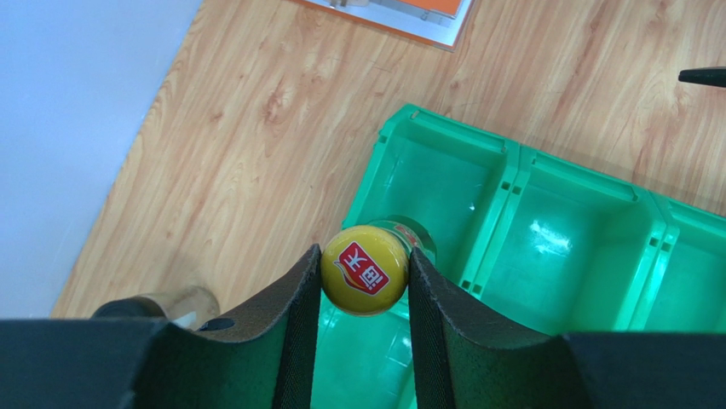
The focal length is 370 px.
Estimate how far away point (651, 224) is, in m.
0.292
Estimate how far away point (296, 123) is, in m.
0.424
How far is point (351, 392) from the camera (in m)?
0.381
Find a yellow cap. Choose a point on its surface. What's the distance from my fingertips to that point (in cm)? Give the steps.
Where the fingertips would meet: at (366, 253), depth ≈ 14.9 cm
Yellow cap: at (364, 267), depth ≈ 12.5 cm
Ahead = object depth − fingertip depth = 12.5 − 14.9 = -2.4 cm
Right of the fingertips ≈ -0.1 cm
Down from the fingertips ≈ 0.2 cm
Distance = √(ahead² + right² + down²) = √((-2.4)² + (-0.1)² + 0.2²) = 2.4 cm
